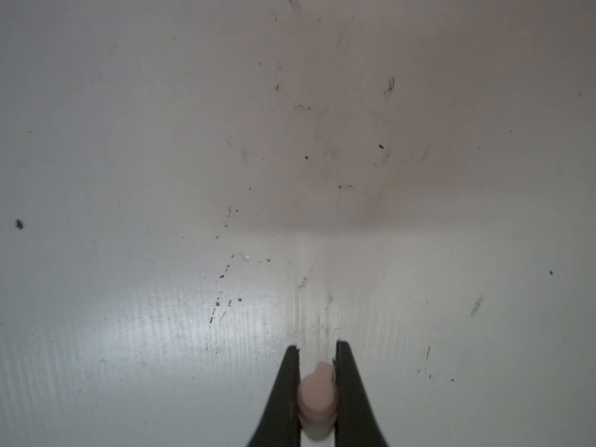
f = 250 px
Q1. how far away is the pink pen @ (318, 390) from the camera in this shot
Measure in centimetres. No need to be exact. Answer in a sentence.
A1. From the viewpoint of this photo, the pink pen @ (318, 390) is 7 centimetres away.

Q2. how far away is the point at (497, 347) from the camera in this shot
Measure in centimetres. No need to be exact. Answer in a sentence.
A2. From the viewpoint of this photo, the point at (497, 347) is 17 centimetres away.

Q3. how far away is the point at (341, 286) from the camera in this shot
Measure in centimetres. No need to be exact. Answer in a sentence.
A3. From the viewpoint of this photo, the point at (341, 286) is 15 centimetres away.

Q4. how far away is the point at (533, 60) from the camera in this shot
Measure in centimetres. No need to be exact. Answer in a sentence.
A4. From the viewpoint of this photo, the point at (533, 60) is 13 centimetres away.

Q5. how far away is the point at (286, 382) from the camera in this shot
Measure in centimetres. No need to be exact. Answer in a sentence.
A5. From the viewpoint of this photo, the point at (286, 382) is 8 centimetres away.

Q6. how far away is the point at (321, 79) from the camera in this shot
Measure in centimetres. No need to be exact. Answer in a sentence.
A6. From the viewpoint of this photo, the point at (321, 79) is 13 centimetres away.

